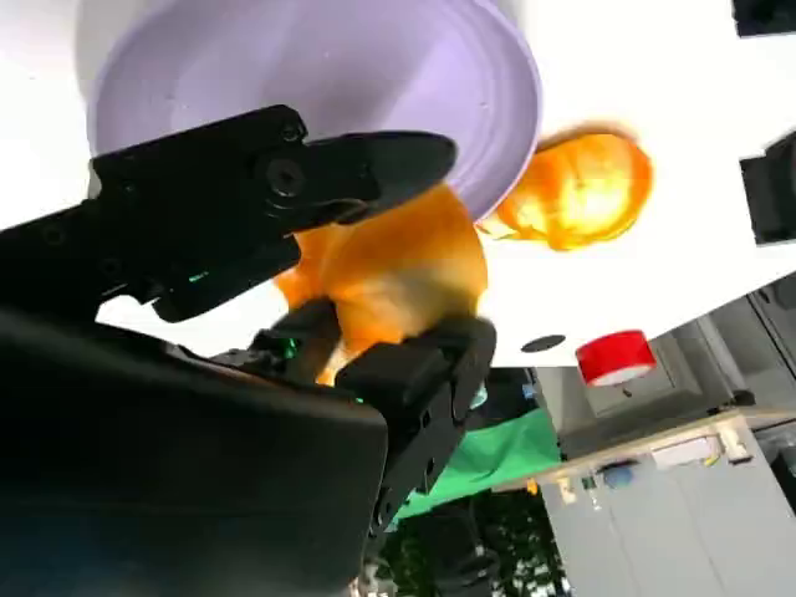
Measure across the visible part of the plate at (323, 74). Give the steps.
Real size ≈ 18.2 cm
Opposite edges: (88, 109), (540, 109)
Size in the image = 540 - 88 = 452 px
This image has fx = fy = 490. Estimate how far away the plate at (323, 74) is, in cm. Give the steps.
Distance from the camera = focal length × real size / size in the image = 490 × 18.2 / 452 = 19.7 cm
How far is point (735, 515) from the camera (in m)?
1.799
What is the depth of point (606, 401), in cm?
202.3
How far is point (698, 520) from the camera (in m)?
1.919
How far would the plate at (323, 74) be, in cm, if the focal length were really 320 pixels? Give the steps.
Distance from the camera = focal length × real size / size in the image = 320 × 18.2 / 452 = 12.9 cm
